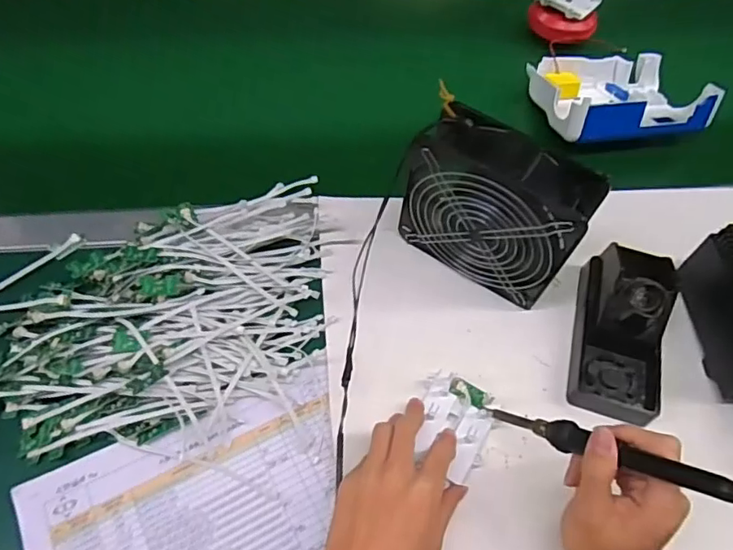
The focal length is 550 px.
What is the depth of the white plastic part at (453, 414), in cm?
45.2
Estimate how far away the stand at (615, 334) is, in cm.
49.7
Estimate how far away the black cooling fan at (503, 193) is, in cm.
49.9
